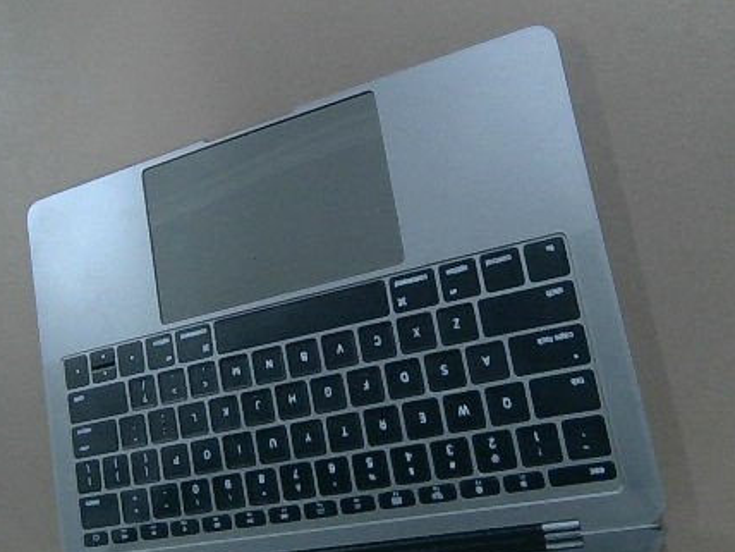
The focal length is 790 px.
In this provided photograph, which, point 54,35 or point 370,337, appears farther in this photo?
point 54,35

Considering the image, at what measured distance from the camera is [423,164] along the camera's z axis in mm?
361

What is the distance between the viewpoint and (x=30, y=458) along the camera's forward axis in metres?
0.445

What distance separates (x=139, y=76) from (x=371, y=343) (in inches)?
8.15

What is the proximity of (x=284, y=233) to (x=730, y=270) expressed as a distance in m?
0.196

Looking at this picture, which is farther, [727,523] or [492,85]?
[492,85]

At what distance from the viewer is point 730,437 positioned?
0.312 meters

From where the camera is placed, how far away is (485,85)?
354 mm

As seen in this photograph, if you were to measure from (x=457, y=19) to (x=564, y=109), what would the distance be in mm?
71

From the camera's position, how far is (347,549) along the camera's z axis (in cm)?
35.7

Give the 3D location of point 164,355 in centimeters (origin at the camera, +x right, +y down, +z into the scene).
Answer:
(-10.5, 4.1, 40.5)

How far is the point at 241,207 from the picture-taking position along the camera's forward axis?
396mm

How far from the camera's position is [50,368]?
0.434 meters

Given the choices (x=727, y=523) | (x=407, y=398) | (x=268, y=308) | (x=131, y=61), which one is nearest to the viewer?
(x=727, y=523)

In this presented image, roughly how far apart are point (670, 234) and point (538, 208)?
0.053 metres

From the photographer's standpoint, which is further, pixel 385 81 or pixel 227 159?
pixel 227 159

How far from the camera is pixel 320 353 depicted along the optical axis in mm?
372

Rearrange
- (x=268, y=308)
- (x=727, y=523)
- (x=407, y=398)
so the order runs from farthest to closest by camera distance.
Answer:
(x=268, y=308)
(x=407, y=398)
(x=727, y=523)

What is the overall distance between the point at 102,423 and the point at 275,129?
0.590 ft

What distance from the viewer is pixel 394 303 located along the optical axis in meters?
0.359

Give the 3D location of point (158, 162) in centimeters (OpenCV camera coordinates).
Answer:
(-11.1, -6.0, 41.9)

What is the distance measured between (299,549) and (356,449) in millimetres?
55

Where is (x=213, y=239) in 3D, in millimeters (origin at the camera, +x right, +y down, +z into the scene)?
(-78, -18, 400)
